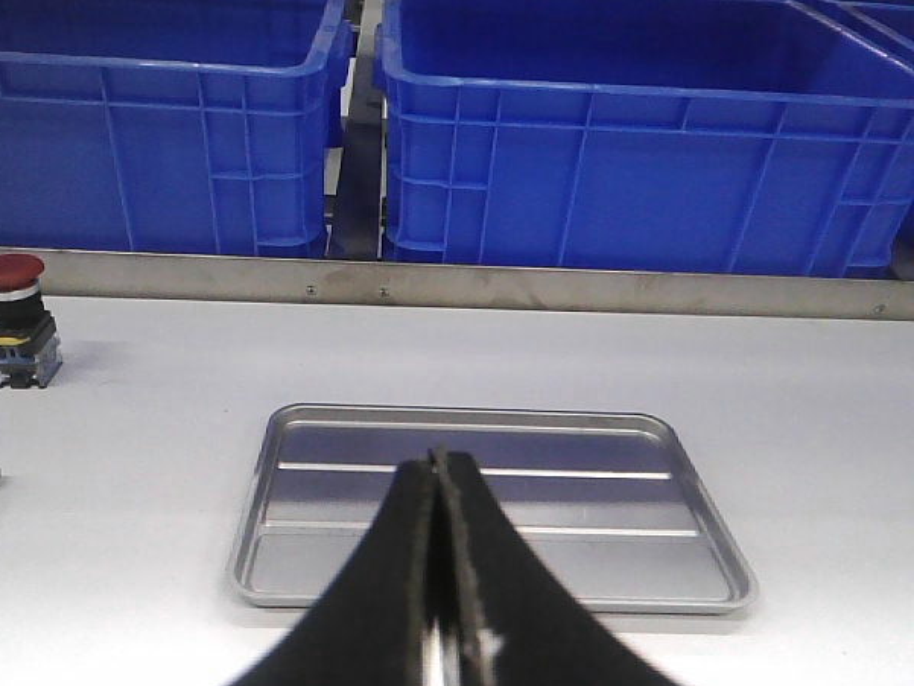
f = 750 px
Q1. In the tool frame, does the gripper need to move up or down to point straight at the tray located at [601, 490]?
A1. Move the gripper down.

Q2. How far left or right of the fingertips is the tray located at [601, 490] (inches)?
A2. It comes to 3.6 in to the right.

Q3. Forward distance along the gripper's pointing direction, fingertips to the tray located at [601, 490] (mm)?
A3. 246 mm in the pointing direction.

